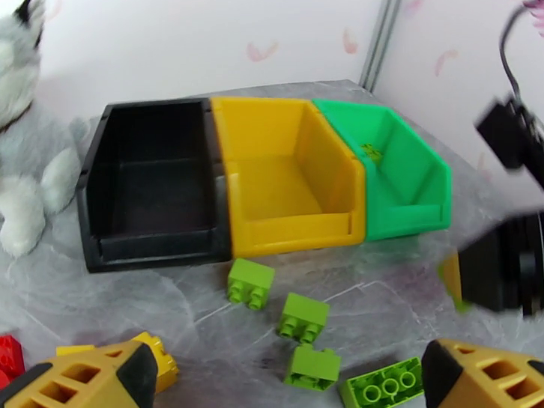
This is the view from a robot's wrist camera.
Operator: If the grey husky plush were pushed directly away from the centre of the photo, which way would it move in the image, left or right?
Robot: left
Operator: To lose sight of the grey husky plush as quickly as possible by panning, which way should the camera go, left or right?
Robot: right
